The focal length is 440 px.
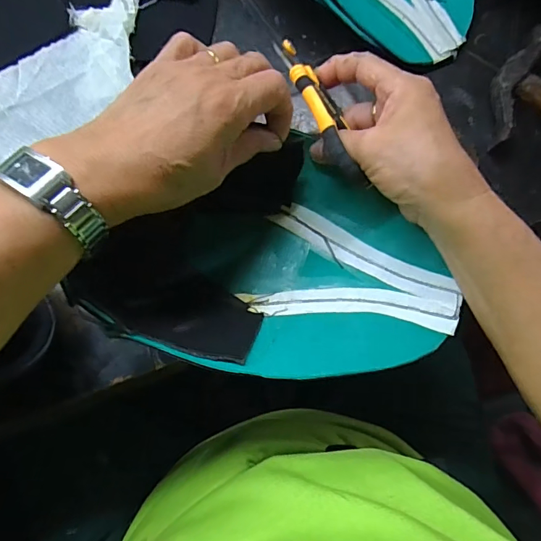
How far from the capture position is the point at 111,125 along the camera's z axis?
0.757 feet

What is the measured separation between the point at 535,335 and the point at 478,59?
27.2 cm

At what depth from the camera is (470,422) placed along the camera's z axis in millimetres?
423

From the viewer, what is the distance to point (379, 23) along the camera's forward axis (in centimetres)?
38.1

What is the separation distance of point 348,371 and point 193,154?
0.160 m

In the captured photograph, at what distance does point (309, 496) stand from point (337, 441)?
104mm

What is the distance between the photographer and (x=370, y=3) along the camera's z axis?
385mm

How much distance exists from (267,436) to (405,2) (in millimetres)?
396

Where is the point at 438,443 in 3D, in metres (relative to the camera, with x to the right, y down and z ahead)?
(0.146, 0.151, 0.384)

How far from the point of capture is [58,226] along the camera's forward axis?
0.209m

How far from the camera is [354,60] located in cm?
29.5

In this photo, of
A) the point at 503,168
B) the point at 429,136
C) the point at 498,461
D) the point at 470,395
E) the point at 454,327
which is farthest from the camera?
the point at 498,461

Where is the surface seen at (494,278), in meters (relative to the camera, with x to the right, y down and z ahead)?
(0.131, 0.005, 0.257)

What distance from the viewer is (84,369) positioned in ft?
1.125

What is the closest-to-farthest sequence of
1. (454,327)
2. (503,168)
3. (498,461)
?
(454,327), (503,168), (498,461)

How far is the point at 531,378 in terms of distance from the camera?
25.9 cm

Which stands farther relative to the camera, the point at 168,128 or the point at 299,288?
the point at 299,288

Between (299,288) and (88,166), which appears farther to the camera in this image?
(299,288)

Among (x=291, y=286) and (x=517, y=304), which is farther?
(x=291, y=286)

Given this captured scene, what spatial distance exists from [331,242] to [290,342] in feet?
0.266

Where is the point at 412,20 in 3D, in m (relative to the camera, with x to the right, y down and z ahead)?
(0.125, -0.221, 0.390)

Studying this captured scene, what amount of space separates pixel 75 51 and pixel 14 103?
7.0 cm

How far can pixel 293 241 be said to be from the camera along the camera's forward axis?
32.9 cm
